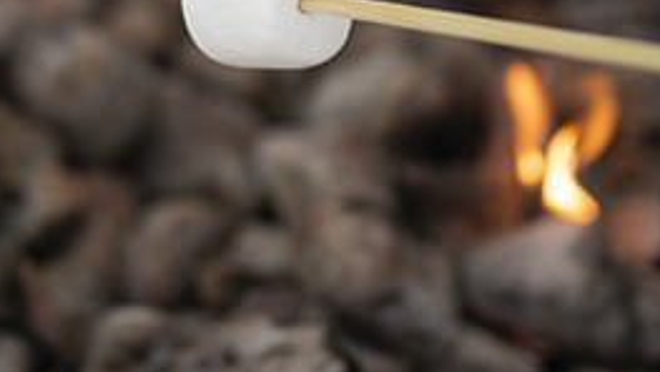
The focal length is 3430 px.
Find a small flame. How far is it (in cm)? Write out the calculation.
Position in the image: (560, 144)
Edge pixels: (533, 66), (575, 222)
Span in pixels = √((575 - 533)² + (222 - 66)²) = 162 px
Actual span ≈ 4.1 cm
Distance = focal length · actual span / span in pixels = 3430 · 4.1 / 162 = 86.8 cm
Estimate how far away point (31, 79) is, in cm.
88.5
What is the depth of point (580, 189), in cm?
87.5
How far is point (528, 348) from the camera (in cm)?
84.0
